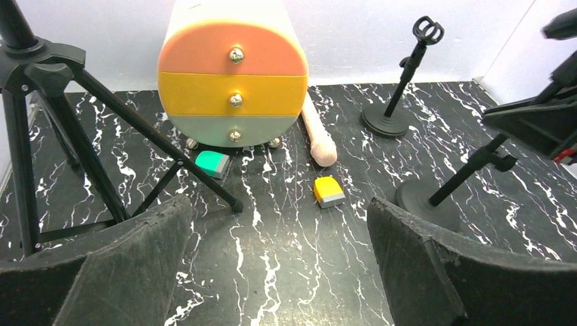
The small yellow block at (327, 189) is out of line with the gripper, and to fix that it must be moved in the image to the left.
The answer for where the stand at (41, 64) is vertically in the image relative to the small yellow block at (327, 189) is up.
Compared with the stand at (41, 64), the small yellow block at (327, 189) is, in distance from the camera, farther.
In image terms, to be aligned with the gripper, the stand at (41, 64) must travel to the right.
